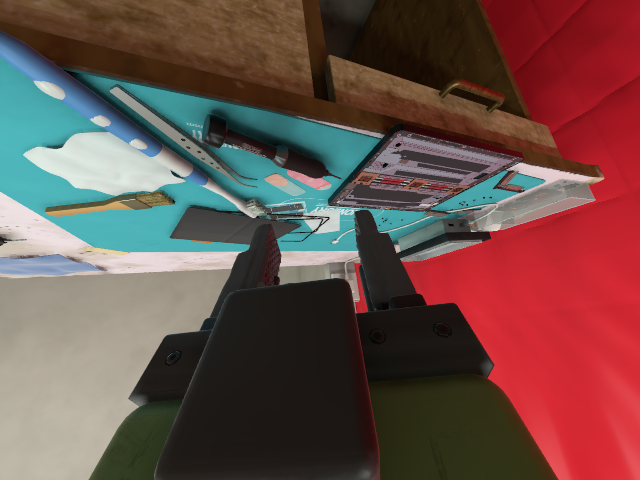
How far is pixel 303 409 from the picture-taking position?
3.4cm

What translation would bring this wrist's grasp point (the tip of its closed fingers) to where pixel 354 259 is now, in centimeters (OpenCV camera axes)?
(10.3, 6.0, 51.5)

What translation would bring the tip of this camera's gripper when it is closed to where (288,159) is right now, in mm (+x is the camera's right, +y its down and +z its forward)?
(-20, -56, 14)

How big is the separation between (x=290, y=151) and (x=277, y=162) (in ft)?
0.042

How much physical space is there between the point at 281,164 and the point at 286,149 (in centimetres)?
1.1

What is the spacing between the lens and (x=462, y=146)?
193 mm

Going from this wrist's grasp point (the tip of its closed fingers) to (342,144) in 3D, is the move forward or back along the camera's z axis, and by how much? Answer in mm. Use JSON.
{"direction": "forward", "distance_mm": 25}

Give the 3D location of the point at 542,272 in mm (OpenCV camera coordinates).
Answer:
(486, 71, 506)

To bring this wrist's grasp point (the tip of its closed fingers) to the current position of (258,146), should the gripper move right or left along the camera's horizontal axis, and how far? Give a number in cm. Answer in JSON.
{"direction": "left", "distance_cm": 3.9}

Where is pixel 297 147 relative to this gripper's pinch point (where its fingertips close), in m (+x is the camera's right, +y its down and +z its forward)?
(-0.015, -0.068, 0.022)

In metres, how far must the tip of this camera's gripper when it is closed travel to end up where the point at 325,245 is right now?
0.336

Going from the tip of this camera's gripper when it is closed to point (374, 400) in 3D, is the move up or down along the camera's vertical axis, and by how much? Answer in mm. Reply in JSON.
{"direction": "down", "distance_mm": 40}

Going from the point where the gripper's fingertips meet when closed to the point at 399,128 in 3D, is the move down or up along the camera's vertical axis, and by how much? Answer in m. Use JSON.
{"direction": "up", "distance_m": 0.076}

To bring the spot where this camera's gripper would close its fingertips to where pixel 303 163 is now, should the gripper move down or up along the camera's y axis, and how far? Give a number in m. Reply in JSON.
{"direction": "up", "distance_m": 0.056}

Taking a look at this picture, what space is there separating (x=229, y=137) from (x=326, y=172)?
85mm

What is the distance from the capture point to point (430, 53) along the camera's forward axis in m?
0.522

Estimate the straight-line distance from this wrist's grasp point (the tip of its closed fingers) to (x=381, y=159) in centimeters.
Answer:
9.5

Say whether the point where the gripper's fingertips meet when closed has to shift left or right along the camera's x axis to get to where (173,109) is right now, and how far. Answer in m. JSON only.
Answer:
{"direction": "left", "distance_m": 0.083}

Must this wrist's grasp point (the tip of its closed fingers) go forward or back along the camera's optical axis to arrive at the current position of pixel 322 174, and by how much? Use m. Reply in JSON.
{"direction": "forward", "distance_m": 0.038}

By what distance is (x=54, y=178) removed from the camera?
0.185m
